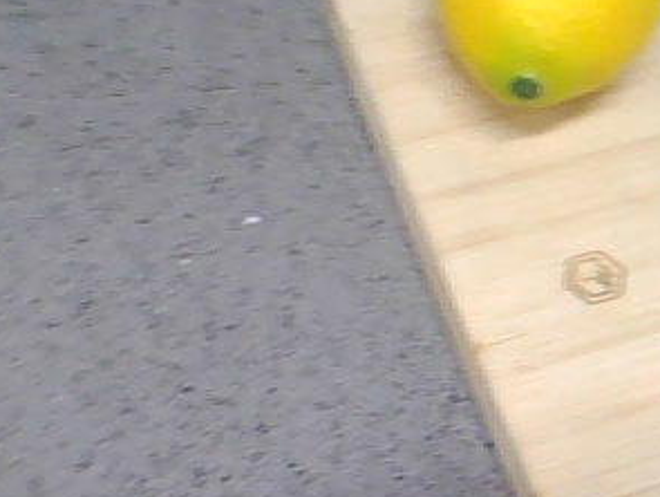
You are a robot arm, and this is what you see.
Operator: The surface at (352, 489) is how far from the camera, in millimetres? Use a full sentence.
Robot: Along the camera's viewing axis, the surface at (352, 489) is 293 millimetres out.
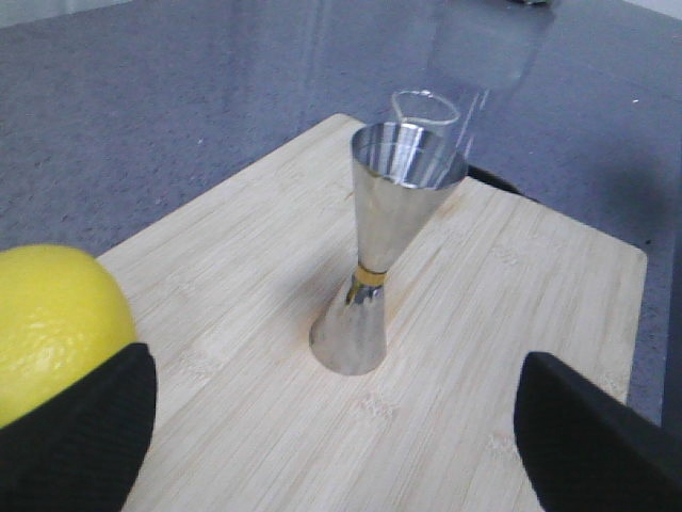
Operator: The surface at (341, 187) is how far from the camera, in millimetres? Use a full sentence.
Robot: Along the camera's viewing axis, the surface at (341, 187) is 387 millimetres out.
